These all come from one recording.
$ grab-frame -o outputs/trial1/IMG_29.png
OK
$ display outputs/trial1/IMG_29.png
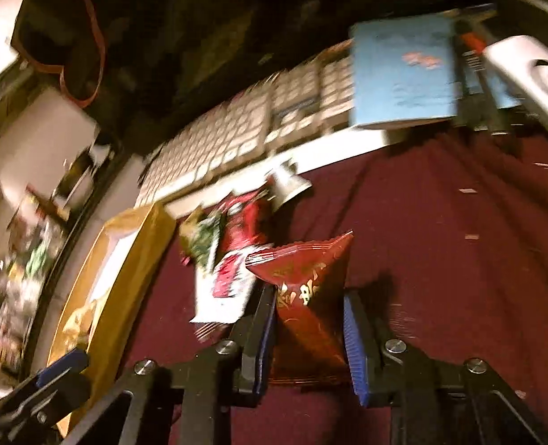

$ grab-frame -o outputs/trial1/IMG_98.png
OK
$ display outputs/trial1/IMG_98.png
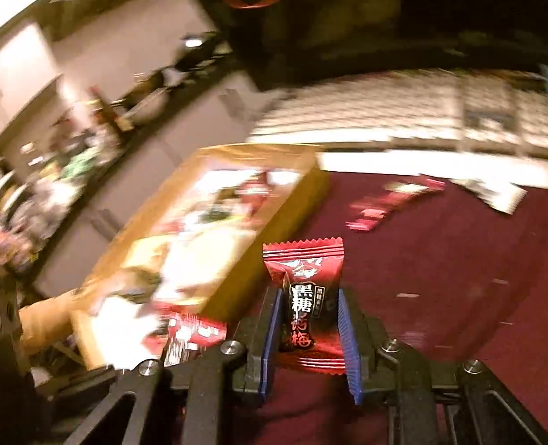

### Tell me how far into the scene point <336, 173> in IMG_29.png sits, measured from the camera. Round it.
21 cm.

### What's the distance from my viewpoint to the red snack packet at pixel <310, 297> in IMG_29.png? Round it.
10 cm.

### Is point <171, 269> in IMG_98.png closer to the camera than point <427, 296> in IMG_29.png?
No.

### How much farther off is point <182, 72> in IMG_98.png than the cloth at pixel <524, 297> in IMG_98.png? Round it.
122 cm.

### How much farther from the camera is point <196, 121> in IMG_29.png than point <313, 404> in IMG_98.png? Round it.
26 cm.

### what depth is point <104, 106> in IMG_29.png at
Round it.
41 cm.

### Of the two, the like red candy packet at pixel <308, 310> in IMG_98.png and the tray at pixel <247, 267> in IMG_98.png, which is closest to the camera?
The like red candy packet.

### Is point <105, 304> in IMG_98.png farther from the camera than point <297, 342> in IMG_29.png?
Yes.

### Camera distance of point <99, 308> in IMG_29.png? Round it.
30 cm.

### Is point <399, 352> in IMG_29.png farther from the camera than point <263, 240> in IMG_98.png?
No.

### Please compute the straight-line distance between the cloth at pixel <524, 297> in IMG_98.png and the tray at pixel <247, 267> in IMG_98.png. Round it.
22 cm.

